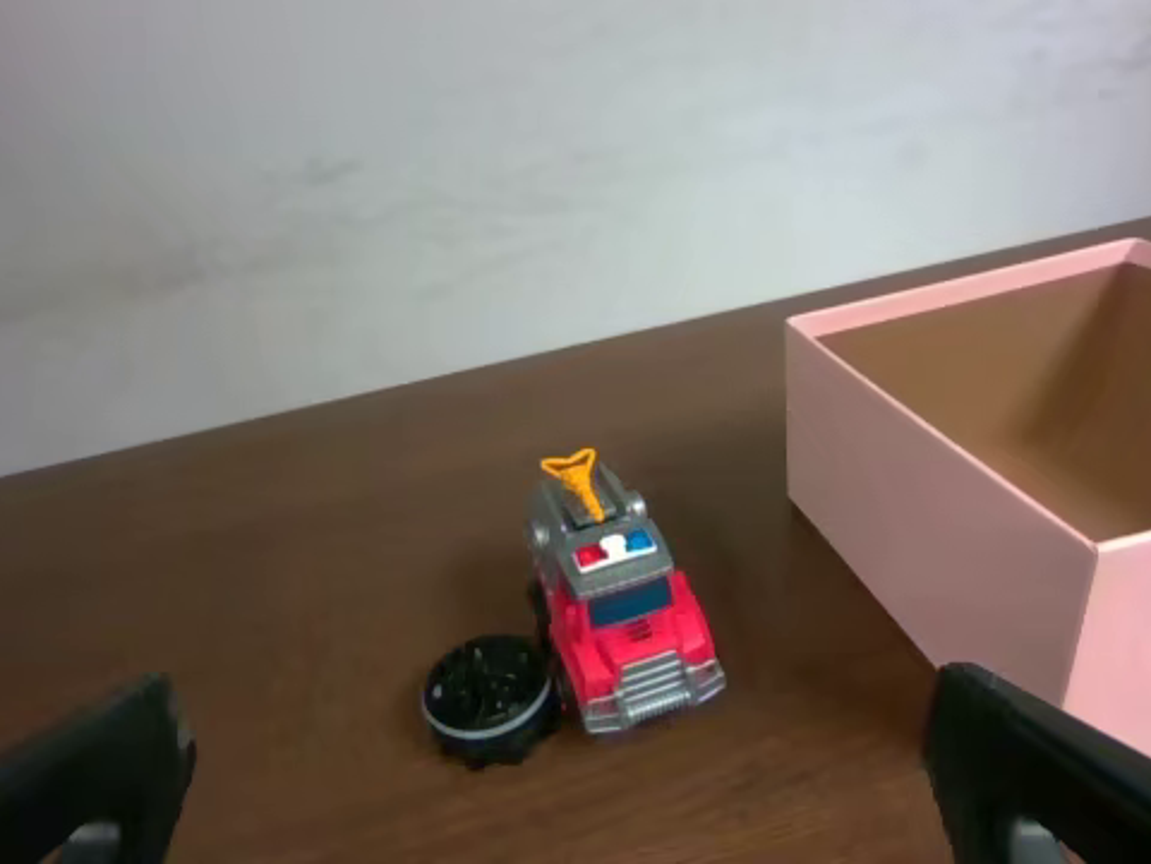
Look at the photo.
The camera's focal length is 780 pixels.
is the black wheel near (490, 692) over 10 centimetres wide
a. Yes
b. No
b.
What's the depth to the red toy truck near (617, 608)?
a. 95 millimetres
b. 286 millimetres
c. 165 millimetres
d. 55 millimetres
b.
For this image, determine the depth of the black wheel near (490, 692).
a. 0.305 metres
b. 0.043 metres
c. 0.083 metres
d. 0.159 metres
a.
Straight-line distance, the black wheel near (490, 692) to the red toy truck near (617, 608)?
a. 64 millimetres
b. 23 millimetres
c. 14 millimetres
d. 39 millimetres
a.
